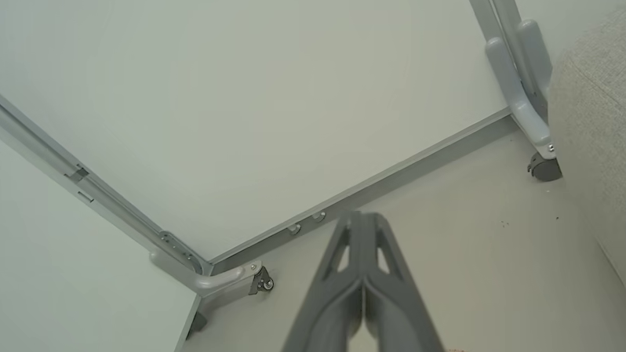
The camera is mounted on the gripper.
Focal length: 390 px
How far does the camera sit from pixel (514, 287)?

591 millimetres

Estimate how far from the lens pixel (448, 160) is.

924 millimetres

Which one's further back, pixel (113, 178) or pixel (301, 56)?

pixel (113, 178)

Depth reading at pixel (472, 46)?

754 millimetres

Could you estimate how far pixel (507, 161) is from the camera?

797 millimetres

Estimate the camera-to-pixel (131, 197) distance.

1046 millimetres

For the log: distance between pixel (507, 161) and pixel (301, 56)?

492 millimetres

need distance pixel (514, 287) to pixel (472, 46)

472 millimetres

